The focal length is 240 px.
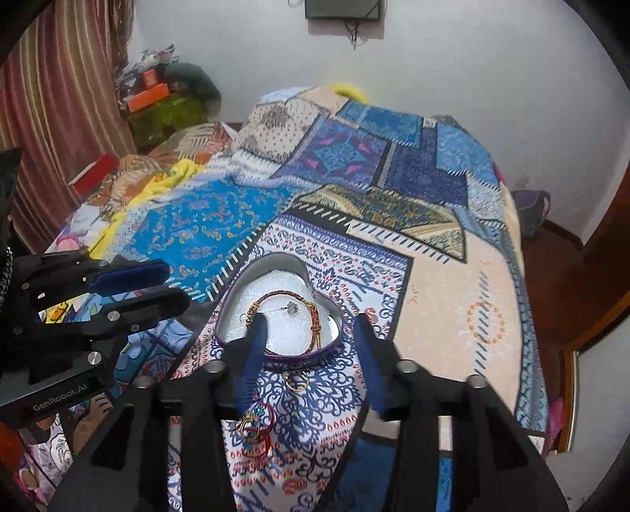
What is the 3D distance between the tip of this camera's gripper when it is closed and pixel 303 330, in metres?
0.065

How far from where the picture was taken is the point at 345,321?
0.719 feet

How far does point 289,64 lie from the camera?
109.2 centimetres

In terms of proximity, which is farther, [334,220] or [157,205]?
[157,205]

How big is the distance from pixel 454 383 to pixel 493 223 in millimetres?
478

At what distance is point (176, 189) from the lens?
1.514 ft

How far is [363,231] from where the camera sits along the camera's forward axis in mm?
286

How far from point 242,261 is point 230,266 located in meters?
0.014

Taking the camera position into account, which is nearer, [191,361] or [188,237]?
[191,361]

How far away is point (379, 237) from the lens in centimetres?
28.0

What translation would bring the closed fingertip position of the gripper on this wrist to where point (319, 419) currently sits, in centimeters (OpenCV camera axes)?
(0.9, 8.2, 2.5)

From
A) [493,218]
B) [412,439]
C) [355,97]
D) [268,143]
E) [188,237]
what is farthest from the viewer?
[355,97]

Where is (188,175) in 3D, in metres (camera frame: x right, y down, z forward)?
(-0.327, -0.233, 0.586)

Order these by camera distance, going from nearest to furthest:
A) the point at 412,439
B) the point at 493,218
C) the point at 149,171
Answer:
1. the point at 412,439
2. the point at 493,218
3. the point at 149,171

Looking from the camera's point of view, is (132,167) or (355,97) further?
(355,97)

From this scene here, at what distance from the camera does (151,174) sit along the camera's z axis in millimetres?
766

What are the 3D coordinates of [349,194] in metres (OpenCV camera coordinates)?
(0.064, -0.099, 0.355)

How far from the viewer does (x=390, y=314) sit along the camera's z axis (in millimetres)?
222

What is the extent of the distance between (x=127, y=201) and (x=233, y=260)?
65.7 centimetres

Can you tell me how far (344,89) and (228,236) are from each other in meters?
1.297

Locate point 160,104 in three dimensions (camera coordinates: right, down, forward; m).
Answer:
(-0.915, -0.972, 1.084)

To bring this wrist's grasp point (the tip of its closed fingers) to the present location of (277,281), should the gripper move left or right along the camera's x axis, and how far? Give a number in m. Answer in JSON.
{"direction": "left", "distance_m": 0.028}

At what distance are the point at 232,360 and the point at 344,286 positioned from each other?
0.560 ft

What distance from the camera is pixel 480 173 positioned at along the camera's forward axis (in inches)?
18.48

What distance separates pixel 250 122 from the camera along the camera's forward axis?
59.0 cm

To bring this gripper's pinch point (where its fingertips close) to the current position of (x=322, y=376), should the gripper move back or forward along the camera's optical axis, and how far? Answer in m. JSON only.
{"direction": "forward", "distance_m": 0.052}

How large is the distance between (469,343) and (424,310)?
6.3cm
